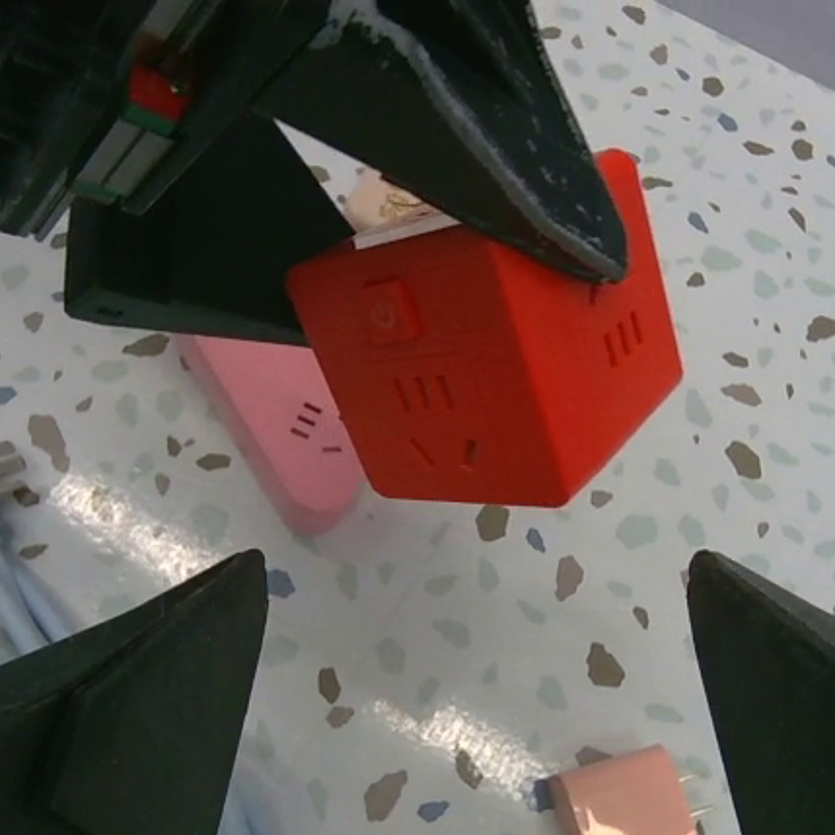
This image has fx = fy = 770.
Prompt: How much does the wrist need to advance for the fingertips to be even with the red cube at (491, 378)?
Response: 0.028 m

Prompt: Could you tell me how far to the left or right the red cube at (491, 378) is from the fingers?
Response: right 0.003 m

